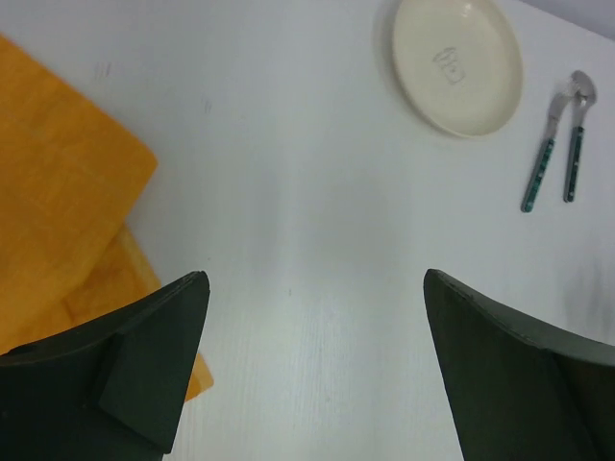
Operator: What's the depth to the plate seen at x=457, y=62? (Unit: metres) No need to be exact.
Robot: 0.47 metres
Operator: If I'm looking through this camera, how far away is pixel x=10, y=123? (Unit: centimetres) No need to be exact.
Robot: 30 centimetres
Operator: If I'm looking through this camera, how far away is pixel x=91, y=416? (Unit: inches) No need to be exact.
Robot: 3 inches
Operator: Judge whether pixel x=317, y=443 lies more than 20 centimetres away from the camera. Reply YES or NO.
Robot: YES
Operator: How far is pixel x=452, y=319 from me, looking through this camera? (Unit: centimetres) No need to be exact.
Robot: 12 centimetres
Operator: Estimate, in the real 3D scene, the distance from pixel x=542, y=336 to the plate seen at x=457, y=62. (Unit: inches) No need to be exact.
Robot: 19 inches
